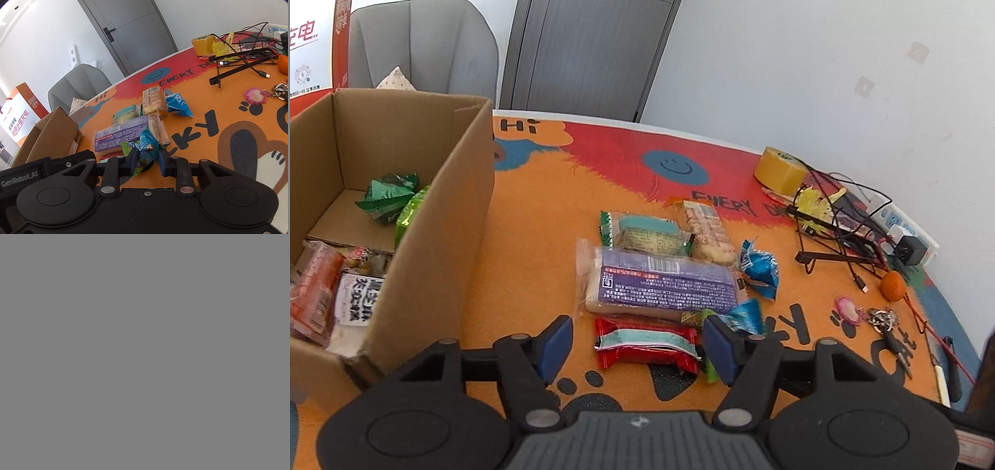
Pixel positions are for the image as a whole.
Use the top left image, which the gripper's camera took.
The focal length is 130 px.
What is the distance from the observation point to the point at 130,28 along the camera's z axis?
1487 millimetres

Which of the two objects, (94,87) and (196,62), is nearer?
(196,62)

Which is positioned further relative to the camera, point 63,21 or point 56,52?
point 56,52

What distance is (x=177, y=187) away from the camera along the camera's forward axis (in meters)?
0.06

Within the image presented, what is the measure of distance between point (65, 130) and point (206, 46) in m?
0.42

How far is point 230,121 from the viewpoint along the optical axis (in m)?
0.16

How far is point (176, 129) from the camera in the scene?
0.648 feet

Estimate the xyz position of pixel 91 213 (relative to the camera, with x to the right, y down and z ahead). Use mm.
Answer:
(-23, 37, 40)

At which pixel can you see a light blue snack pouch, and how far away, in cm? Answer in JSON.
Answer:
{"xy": [146, 149], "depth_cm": 13.5}

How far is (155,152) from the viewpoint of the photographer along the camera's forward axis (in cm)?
13.5

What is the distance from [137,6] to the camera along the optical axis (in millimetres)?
1313

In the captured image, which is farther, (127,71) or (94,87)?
(127,71)

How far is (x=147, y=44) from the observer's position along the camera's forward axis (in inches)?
65.01

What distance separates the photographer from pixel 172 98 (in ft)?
0.69

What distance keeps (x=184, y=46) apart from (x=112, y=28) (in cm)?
96.9

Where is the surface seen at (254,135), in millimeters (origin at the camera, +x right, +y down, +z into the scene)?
(131, 20, 127)

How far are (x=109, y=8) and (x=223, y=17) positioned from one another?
146.0 centimetres

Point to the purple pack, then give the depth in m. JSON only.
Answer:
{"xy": [122, 134], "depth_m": 0.198}

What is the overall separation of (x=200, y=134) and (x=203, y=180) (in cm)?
10.2
